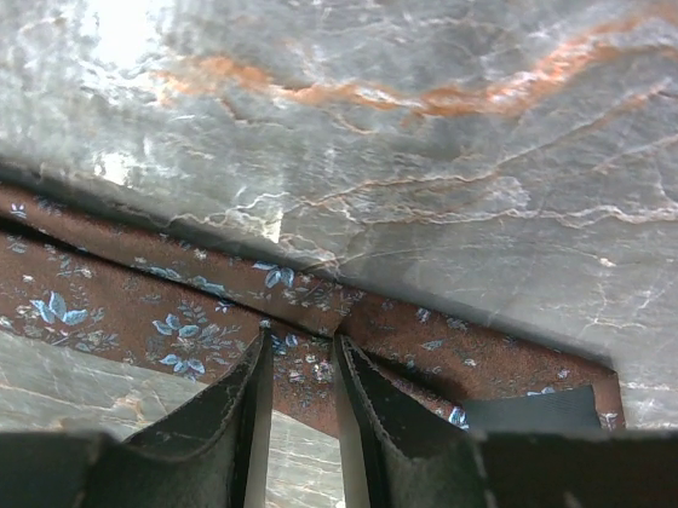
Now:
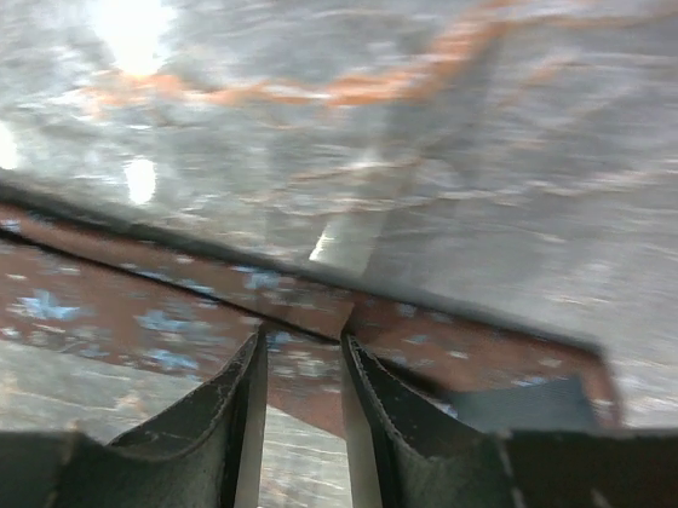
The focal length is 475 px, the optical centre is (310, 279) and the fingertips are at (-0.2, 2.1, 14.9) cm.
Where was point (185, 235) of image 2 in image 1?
[226, 233]
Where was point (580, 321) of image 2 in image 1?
[614, 343]
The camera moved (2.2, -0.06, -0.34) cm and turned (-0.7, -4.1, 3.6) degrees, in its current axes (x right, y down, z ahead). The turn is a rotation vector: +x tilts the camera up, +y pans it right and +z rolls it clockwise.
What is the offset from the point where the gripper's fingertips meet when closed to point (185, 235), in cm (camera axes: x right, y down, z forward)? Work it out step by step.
Same point in image 1: (226, 233)
Lens distortion: small
Corrected for the turn = (226, 233) rotated by (0.7, 4.1, -3.6) degrees = (258, 232)
Shift in x = 258 - 185 = 73 px
Pixels from centre = 258 - 310 = -52 px
Depth = (focal length * move right - pixels from centre * move ahead) / shift = (475 * 2.2 - (-52) * (-0.34)) / 73 = (1045 - 17.68) / 73 = 1027.32 / 73 = 14.1 cm
Right of the camera = (x - centre x) * depth / focal length = (185 - 310) * 14.1 / 475 = -3.7 cm
Down from the camera = (y - centre y) * depth / focal length = (235 - 279) * 14.1 / 475 = -1.3 cm
From the fingertips = (right, down, depth) - fingertips = (-3.7, -1.3, 14.1) - (-0.2, 2.1, 14.9) = (-3.5, -3.4, -0.8) cm
Between the fingers? no
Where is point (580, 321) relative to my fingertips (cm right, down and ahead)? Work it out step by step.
Same point in image 1: (614, 343)
Lens distortion: small
Corrected for the turn = (614, 343) rotated by (0.7, 4.1, -3.6) degrees = (667, 319)
Shift in x = 667 - 580 = 87 px
Pixels from centre = 667 - 310 = 357 px
Depth = (focal length * move right - pixels from centre * move ahead) / shift = (475 * 2.2 - 357 * (-0.34)) / 87 = (1045 - (-121.38)) / 87 = 1166.38 / 87 = 13.4 cm
Right of the camera = (x - centre x) * depth / focal length = (580 - 310) * 13.4 / 475 = 7.6 cm
Down from the camera = (y - centre y) * depth / focal length = (321 - 279) * 13.4 / 475 = 1.2 cm
From the fingertips = (right, down, depth) - fingertips = (7.6, 1.2, 13.4) - (-0.2, 2.1, 14.9) = (7.8, -0.9, -1.5) cm
Between the fingers? no
